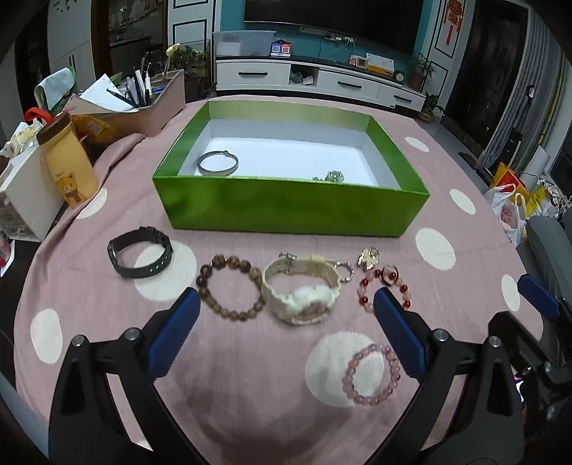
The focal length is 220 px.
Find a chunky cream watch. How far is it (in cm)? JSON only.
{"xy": [310, 304], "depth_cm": 15.4}
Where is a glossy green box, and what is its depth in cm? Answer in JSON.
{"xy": [195, 202], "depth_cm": 19.4}
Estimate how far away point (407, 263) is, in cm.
22.7
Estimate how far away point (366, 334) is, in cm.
17.4
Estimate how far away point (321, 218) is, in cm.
21.7
